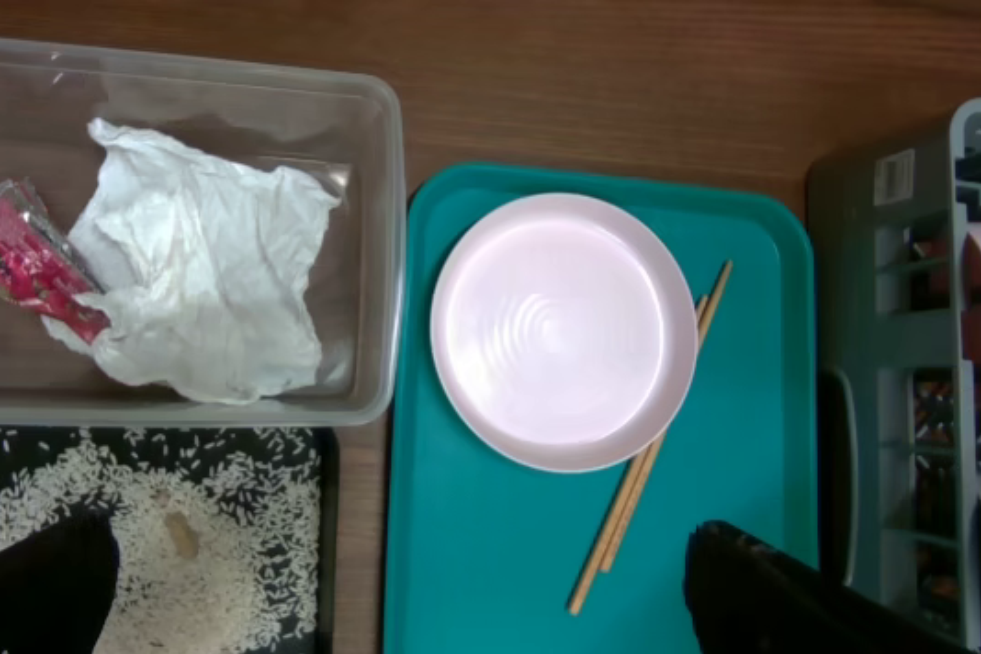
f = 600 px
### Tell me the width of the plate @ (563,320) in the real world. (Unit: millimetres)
Something like 186 mm.

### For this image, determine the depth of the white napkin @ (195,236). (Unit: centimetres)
Maybe 37.3 cm.

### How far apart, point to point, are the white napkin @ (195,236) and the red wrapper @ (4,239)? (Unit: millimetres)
approx 106 mm

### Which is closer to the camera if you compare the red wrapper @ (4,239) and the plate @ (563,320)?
The red wrapper is in front.

